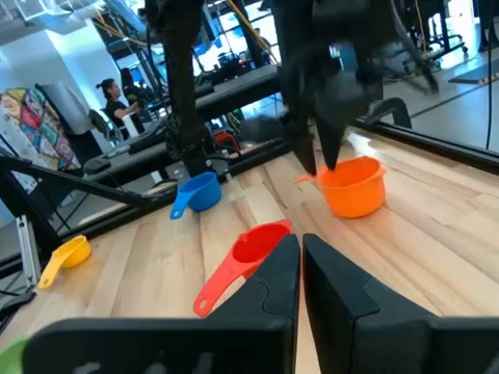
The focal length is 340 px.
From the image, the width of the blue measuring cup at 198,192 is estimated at 0.088 m.
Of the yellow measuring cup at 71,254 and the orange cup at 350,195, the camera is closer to the orange cup.
